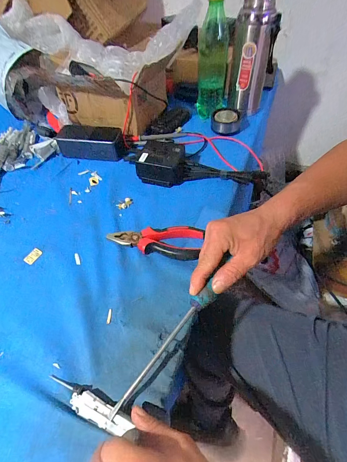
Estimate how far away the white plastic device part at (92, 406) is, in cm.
28.6
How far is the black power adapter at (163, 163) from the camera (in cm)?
51.3
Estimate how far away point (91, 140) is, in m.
0.545
